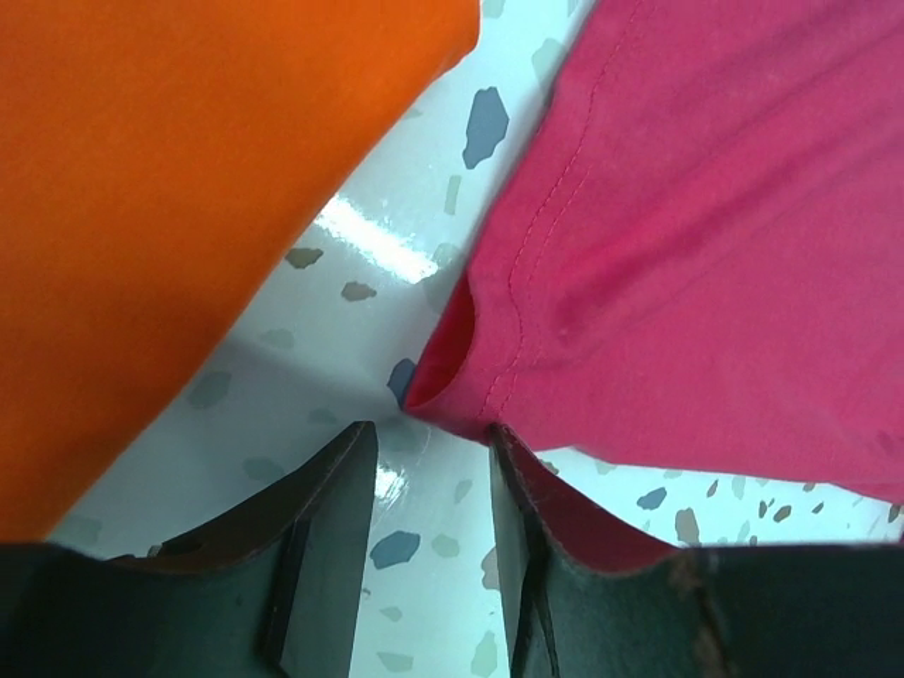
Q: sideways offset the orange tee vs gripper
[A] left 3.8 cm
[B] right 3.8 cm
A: A
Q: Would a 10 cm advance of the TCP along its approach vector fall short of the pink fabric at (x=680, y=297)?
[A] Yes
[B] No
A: B
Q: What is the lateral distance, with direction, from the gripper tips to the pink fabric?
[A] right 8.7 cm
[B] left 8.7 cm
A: A
